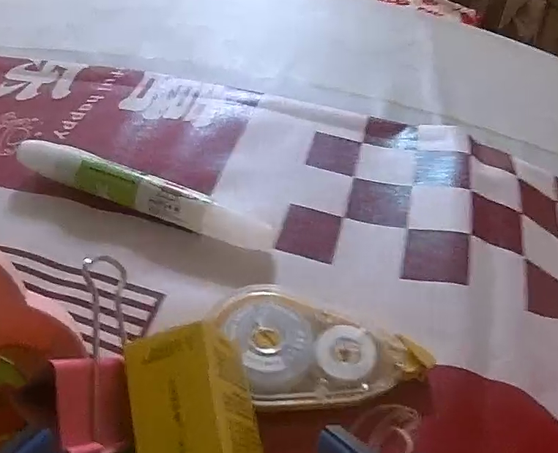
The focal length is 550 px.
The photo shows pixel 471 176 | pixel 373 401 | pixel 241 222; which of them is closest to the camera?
pixel 373 401

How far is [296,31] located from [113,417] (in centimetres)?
33.9

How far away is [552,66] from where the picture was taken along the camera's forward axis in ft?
1.48

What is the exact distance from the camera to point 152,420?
15.3 cm

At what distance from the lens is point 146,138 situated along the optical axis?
0.30 metres

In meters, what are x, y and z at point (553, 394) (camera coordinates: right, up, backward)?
(0.125, -0.068, -0.212)

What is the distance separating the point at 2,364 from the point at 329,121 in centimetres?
23.5

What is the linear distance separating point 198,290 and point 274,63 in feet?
0.67

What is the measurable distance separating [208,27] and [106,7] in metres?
0.10

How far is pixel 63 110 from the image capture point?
31.7 centimetres

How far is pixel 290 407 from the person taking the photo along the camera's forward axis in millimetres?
192

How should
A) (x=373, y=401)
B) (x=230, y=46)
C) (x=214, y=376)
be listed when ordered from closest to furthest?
1. (x=214, y=376)
2. (x=373, y=401)
3. (x=230, y=46)

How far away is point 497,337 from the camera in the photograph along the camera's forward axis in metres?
0.22

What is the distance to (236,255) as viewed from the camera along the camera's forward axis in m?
0.25

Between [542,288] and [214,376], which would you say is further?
[542,288]

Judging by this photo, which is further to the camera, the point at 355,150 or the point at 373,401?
the point at 355,150

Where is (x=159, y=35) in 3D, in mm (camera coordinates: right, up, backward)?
(-85, 147, -392)

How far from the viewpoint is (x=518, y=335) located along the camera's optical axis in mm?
226

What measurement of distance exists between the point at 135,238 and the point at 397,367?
13.1 cm

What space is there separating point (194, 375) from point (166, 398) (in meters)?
0.01

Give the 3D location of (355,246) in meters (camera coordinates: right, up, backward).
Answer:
(0.037, -0.009, -0.260)

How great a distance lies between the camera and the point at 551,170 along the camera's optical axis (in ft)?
1.09

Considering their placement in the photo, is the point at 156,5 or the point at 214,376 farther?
the point at 156,5
